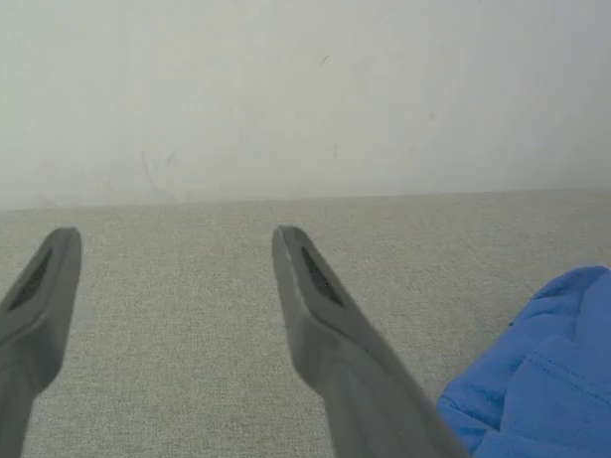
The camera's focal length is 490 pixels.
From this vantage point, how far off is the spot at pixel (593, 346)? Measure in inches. About 12.7 inches.
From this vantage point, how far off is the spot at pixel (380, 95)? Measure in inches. About 25.8 inches.
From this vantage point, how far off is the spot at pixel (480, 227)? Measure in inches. About 20.5 inches.
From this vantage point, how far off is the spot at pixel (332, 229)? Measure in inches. About 19.5 inches.
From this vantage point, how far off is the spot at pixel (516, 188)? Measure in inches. About 30.9 inches.
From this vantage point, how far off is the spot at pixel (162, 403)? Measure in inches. About 12.3 inches.
